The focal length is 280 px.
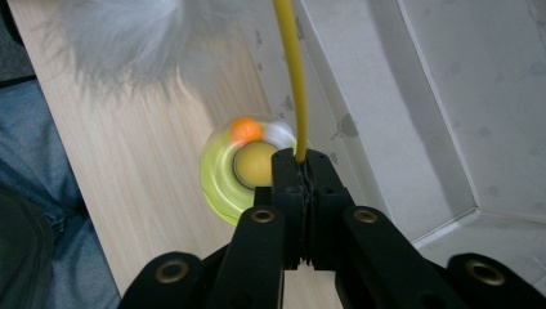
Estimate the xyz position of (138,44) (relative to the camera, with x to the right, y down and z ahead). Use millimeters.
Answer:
(-181, -151, 377)

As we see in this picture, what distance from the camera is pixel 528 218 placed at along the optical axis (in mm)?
378

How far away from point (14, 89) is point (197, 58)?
24.6 centimetres

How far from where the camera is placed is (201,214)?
0.373m

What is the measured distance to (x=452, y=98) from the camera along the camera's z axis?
438 millimetres

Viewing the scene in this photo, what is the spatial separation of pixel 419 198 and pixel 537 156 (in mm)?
151

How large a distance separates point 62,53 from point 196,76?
0.557 feet

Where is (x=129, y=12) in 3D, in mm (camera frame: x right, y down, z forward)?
(-188, -189, 366)

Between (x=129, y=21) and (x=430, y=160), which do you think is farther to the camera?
(x=430, y=160)

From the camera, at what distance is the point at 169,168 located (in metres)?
0.371

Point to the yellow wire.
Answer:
[292,77]

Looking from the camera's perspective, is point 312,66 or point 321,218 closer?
point 321,218

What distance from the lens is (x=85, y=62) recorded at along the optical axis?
36.3 centimetres

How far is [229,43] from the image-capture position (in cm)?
40.4

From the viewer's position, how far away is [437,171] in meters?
0.444

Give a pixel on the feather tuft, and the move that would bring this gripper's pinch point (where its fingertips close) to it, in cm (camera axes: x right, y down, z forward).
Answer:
[129, 32], offset (-20.1, -17.3, 26.1)

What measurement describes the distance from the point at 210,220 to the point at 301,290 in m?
0.160

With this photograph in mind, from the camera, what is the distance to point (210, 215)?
37.5cm

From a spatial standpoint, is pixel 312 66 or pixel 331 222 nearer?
pixel 331 222
